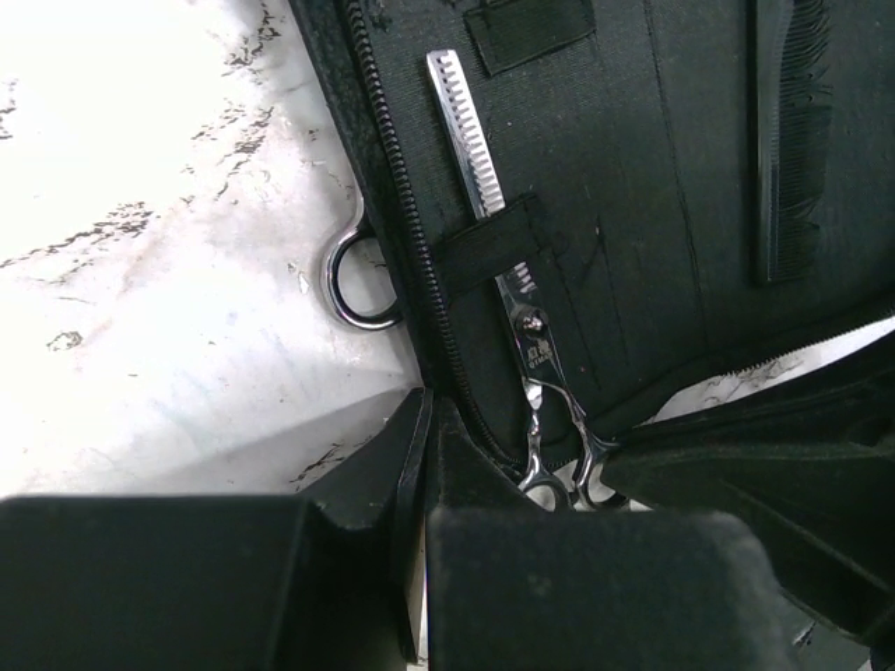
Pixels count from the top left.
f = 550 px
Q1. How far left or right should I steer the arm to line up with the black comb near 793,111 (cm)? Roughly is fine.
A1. 12 cm right

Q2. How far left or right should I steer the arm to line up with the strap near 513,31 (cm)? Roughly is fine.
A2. 2 cm right

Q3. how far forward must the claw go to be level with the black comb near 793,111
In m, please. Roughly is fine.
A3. about 0.10 m

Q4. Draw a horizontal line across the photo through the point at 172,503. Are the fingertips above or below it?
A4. above

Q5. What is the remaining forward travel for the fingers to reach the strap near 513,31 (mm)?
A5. about 75 mm

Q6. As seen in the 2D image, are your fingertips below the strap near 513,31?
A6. yes

